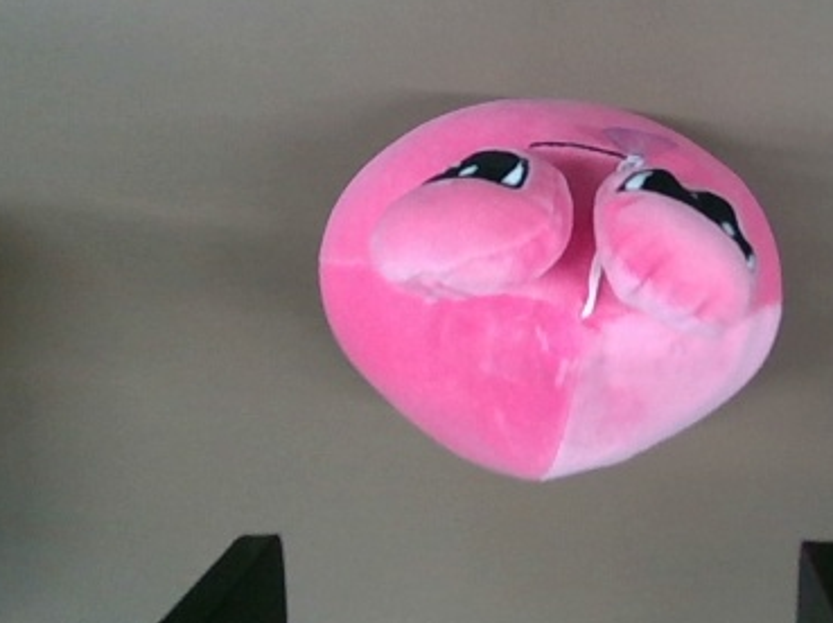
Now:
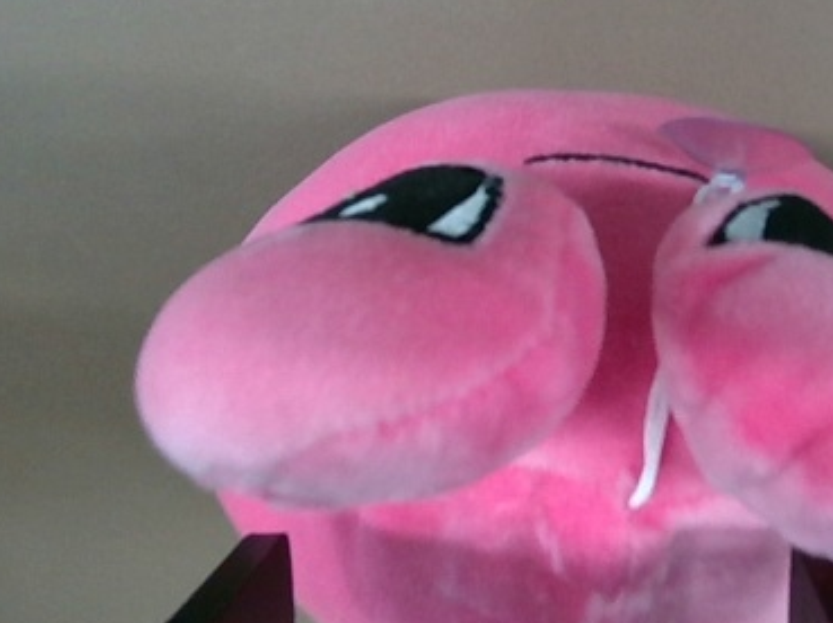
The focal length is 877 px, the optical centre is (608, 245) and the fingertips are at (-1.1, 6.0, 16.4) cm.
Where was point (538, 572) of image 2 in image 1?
[535, 351]
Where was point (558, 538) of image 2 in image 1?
[546, 333]
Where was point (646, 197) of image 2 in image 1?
[592, 167]
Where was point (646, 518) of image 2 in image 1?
[590, 323]
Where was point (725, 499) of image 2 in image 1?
[631, 321]
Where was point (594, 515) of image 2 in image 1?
[564, 321]
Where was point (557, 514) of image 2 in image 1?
[546, 321]
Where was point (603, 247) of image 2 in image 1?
[572, 191]
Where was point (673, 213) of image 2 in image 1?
[606, 175]
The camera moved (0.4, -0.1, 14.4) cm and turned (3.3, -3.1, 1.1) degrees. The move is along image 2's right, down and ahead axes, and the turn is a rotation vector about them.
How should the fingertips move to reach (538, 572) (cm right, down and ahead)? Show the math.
Match in image 1: (535, 351)
Lens distortion: small
Without the rotation = (535, 351) rotated by (-3.3, 3.1, -1.1) degrees = (585, 403)
Shift in y = 403 - 572 = -169 px
Pixels from centre = 403 - 245 = 158 px
Depth = (focal length * move down - pixels from centre * move ahead) / shift = (877 * (-0.1) - 158 * 14.4) / (-169) = (-87.7 - 2275.2) / (-169) = -2362.9 / (-169) = 14.0 cm
Right of the camera = (x - centre x) * depth / focal length = (538 - 608) * 14.0 / 877 = -1.1 cm
Down from the camera = (y - centre y) * depth / focal length = (572 - 245) * 14.0 / 877 = 5.2 cm
From the fingertips = (right, down, depth) - fingertips = (-1.1, 5.2, 14.0) - (-1.1, 6.0, 16.4) = (0.0, -0.8, -2.4) cm
Between the fingers? yes
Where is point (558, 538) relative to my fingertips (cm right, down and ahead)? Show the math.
Match in image 1: (546, 333)
Lens distortion: small
Without the rotation = (546, 333) rotated by (-3.3, 3.1, -1.1) degrees = (595, 385)
Shift in y = 385 - 538 = -153 px
Pixels from centre = 385 - 245 = 140 px
Depth = (focal length * move down - pixels from centre * move ahead) / shift = (877 * (-0.1) - 140 * 14.4) / (-153) = (-87.7 - 2016) / (-153) = -2103.7 / (-153) = 13.7 cm
Right of the camera = (x - centre x) * depth / focal length = (558 - 608) * 13.7 / 877 = -0.8 cm
Down from the camera = (y - centre y) * depth / focal length = (538 - 245) * 13.7 / 877 = 4.6 cm
From the fingertips = (right, down, depth) - fingertips = (-0.8, 4.6, 13.7) - (-1.1, 6.0, 16.4) = (0.3, -1.4, -2.7) cm
Between the fingers? maybe
